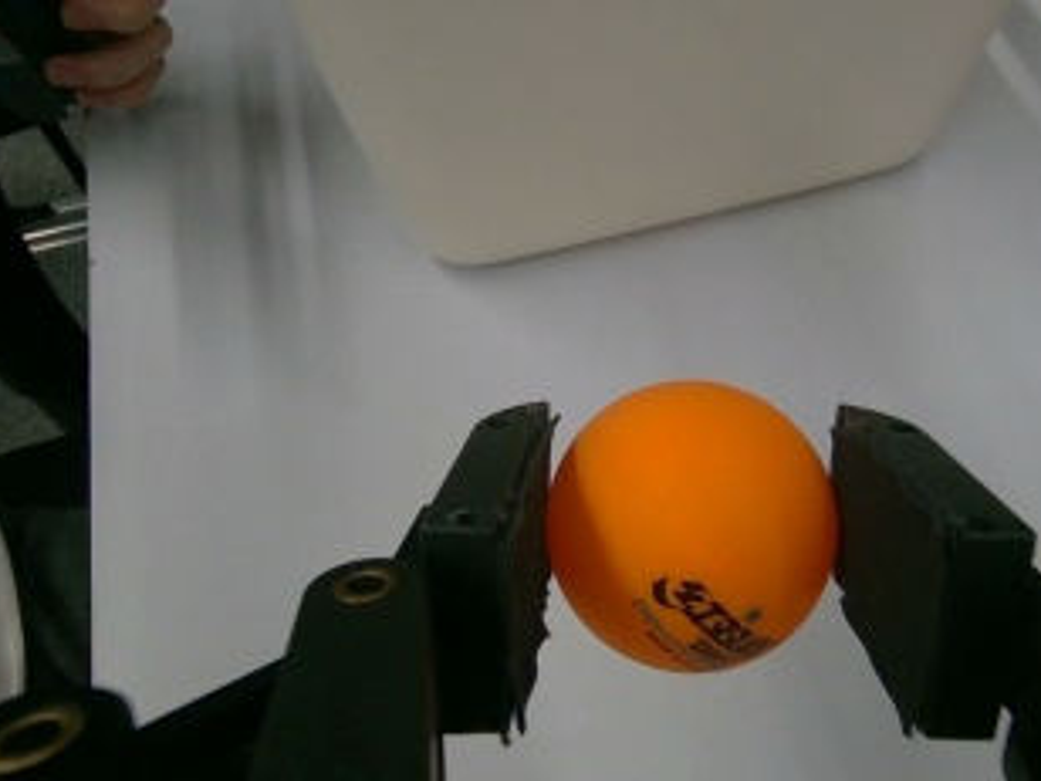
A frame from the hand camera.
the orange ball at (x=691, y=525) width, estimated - 0.036 m.
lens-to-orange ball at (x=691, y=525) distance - 0.082 m.
